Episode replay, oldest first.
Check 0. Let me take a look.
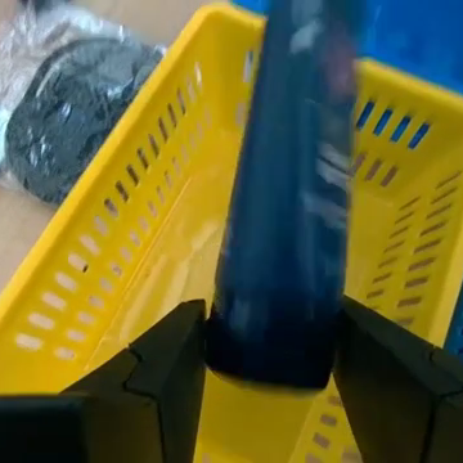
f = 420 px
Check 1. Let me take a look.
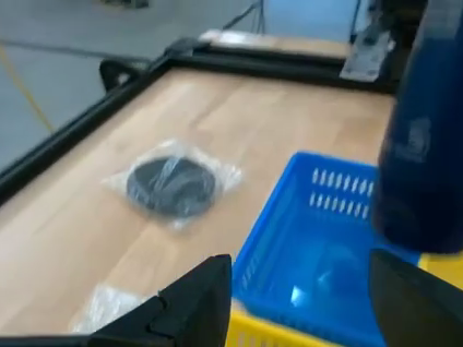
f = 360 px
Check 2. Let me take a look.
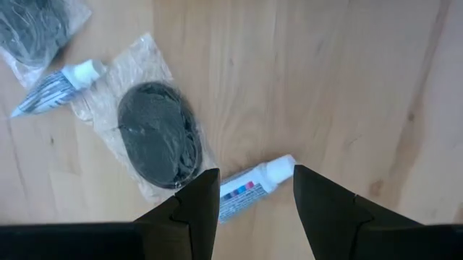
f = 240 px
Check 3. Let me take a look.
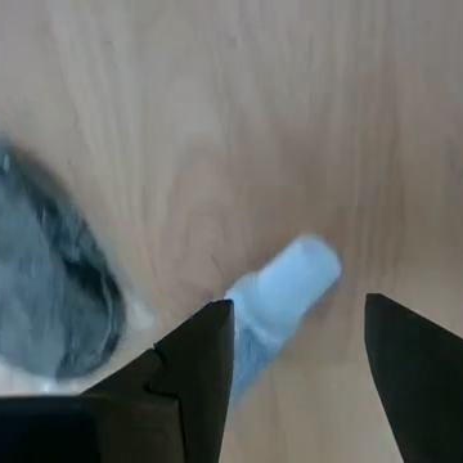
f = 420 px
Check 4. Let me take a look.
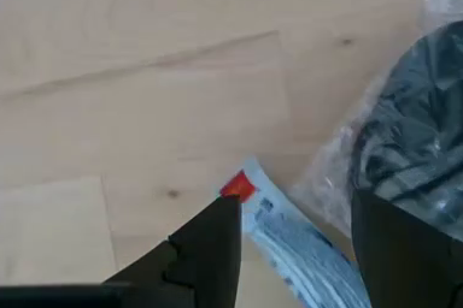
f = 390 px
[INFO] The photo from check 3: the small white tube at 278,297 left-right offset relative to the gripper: Left 4mm.
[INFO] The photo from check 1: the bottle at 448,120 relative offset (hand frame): Right 35mm / up 44mm / back 8mm.
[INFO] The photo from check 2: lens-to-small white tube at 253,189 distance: 188mm.
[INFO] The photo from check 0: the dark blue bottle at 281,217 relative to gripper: Right 1mm / up 31mm / back 20mm.
